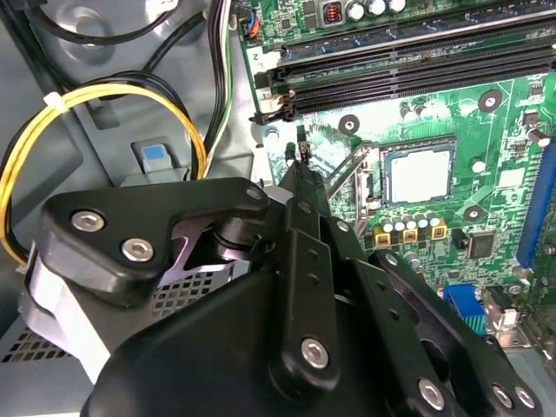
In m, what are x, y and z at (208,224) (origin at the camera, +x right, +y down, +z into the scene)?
(-0.020, 0.005, 0.101)

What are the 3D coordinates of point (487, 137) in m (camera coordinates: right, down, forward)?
(0.119, -0.039, 0.193)

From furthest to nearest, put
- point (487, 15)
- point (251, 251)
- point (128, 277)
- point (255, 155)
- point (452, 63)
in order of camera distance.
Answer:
point (255, 155) > point (452, 63) > point (487, 15) > point (251, 251) > point (128, 277)

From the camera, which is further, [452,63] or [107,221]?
[452,63]

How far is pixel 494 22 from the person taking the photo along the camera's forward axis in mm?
136

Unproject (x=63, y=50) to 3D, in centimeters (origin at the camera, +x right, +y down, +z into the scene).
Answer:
(-11.5, -8.4, 18.4)

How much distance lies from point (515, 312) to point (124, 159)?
286 millimetres

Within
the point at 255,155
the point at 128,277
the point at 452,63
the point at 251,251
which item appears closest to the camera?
the point at 128,277

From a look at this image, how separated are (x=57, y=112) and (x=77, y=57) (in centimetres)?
8.6

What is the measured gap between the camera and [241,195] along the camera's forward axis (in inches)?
4.33

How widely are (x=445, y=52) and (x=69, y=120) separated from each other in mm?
210

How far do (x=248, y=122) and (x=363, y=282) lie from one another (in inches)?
5.33

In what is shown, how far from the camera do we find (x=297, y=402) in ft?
0.20

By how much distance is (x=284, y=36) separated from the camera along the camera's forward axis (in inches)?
6.57

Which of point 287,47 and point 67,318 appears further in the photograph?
point 287,47

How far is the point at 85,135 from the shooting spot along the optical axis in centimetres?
21.1

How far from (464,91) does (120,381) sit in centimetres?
19.7

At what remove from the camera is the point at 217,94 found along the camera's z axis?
0.590 ft

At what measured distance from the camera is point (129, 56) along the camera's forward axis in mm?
184

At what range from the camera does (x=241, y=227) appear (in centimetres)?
11.0

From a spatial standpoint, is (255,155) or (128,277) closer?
(128,277)

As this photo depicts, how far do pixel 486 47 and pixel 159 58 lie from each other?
6.51 inches

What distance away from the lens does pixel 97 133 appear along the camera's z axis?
0.21m
